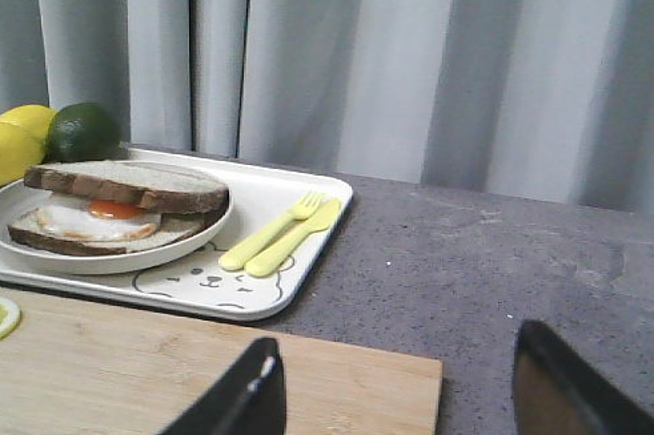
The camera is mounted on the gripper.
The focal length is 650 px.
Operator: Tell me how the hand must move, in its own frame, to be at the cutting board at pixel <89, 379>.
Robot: left: 17.9 centimetres, down: 16.2 centimetres, forward: 22.3 centimetres
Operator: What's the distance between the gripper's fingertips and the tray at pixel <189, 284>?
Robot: approximately 42.8 centimetres
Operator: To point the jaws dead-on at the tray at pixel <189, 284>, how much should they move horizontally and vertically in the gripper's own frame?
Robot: left: 16.3 centimetres, down: 17.1 centimetres
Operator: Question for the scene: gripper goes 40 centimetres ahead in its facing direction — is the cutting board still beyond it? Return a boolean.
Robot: false
